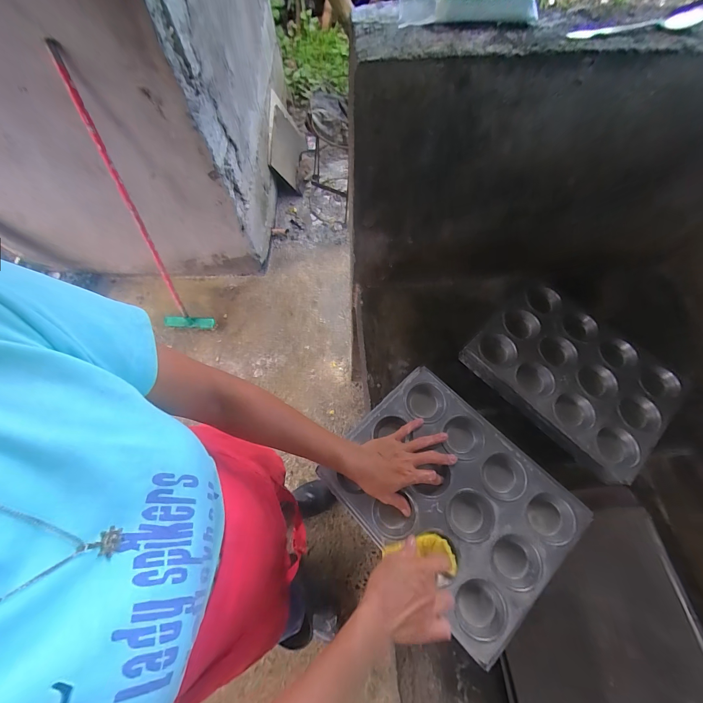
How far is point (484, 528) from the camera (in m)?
0.459
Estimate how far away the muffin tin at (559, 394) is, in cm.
56.9
